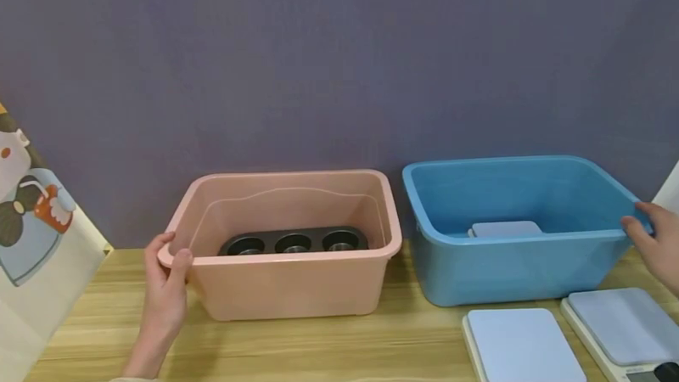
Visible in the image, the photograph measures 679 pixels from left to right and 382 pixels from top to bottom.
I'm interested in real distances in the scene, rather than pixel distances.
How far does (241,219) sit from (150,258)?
0.676ft

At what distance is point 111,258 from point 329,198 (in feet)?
1.42

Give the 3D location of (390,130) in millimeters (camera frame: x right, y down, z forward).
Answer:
(82, -107, 631)

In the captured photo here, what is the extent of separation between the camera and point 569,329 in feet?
1.92

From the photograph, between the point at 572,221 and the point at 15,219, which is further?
the point at 572,221

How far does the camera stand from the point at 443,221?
73.4 centimetres

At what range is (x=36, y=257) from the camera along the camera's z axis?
0.58 metres

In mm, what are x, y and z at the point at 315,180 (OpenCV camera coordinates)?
(-39, -20, 652)

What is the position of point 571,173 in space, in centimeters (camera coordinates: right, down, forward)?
(40.3, -3.4, 67.6)

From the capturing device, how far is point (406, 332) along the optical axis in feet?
1.94

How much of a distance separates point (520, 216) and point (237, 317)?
543 mm

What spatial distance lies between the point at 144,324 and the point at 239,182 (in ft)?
0.87

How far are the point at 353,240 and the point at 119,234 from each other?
1.384 ft

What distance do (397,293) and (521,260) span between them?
208 millimetres

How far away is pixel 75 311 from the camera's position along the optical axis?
0.64 meters

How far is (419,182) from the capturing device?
66.6cm

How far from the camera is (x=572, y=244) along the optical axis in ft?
1.78

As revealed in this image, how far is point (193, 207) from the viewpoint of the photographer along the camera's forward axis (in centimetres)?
61.2

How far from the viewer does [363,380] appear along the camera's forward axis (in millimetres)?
526

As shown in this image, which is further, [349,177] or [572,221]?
[572,221]
